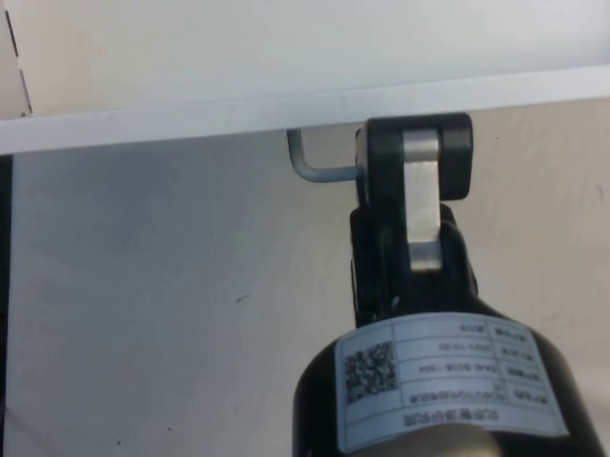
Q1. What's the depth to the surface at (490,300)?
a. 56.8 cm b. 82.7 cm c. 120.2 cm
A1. a

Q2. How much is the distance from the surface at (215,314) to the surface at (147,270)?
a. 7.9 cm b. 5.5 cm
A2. a

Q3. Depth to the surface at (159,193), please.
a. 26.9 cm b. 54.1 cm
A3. b

